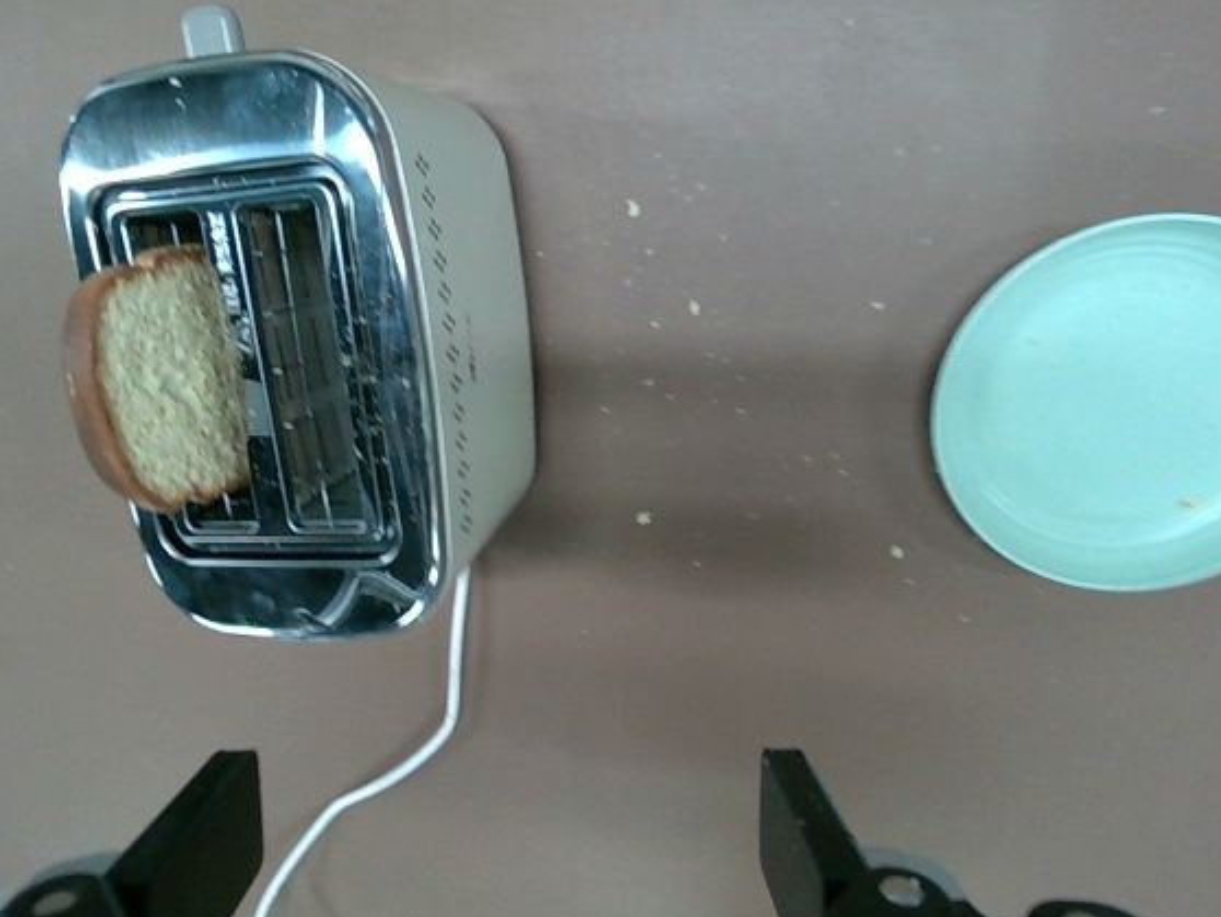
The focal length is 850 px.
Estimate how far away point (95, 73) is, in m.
0.518
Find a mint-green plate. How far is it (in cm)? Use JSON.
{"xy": [1097, 392], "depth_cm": 44.8}
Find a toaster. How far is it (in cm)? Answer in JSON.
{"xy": [344, 195], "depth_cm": 32.3}
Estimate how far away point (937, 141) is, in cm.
43.6
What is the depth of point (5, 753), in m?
0.702
